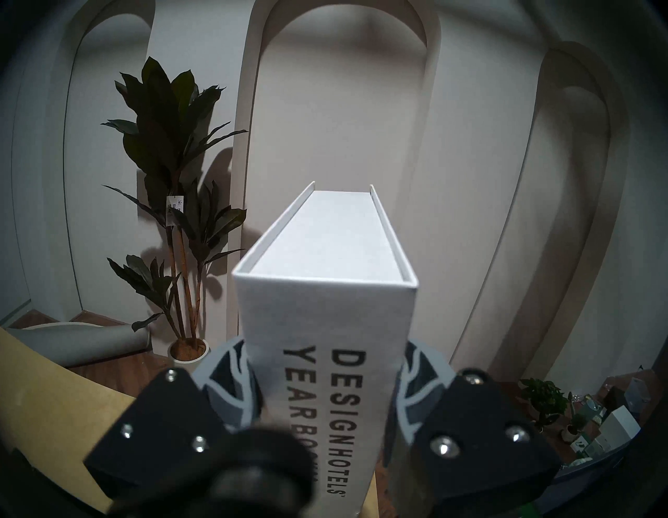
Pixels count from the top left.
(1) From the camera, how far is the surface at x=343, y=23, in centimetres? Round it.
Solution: approximately 103 centimetres
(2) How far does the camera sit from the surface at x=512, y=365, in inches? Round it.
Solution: approximately 64 inches
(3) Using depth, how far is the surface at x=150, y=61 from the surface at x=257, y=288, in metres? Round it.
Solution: approximately 0.98 metres
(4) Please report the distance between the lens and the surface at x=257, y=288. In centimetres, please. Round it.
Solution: approximately 7 centimetres
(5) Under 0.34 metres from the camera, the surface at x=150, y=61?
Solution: no
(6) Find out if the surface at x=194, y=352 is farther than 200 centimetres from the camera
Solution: no
